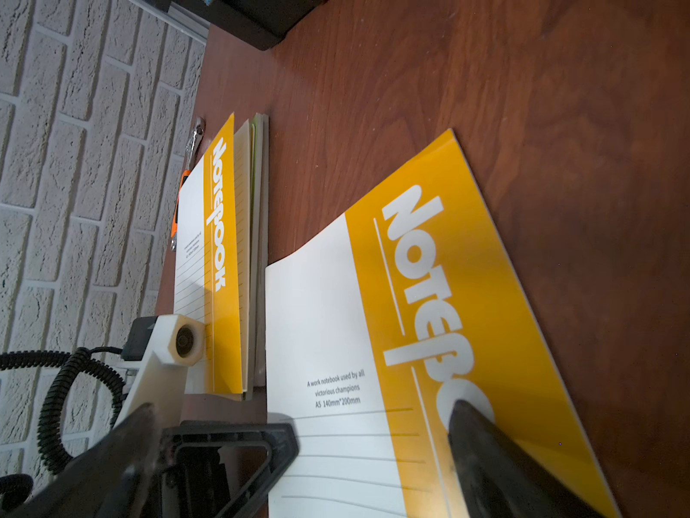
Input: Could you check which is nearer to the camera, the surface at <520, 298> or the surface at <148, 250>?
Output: surface at <520, 298>
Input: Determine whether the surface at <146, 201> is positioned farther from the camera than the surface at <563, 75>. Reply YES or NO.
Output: YES.
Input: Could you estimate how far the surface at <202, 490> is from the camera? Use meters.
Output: 0.154
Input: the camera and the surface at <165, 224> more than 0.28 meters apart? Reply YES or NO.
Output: YES.
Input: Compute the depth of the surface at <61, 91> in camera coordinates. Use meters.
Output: 0.424
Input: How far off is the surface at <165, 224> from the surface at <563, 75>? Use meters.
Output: 0.632
